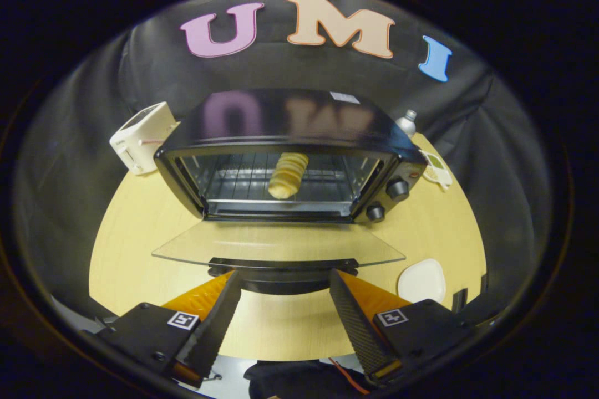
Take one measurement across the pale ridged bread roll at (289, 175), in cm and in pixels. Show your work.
True span ≈ 4.6 cm
Edges: (274, 170), (301, 180)
Span in the image = √((301 - 274)² + (180 - 170)²) = 29 px
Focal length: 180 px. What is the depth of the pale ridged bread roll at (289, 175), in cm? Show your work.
Depth = focal length · true span / span in the image = 180 · 4.6 / 29 = 28.6 cm
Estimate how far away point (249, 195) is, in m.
0.313
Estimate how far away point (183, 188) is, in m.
0.231
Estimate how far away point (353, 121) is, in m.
0.208
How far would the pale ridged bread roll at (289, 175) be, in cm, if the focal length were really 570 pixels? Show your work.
Depth = focal length · true span / span in the image = 570 · 4.6 / 29 = 90.4 cm
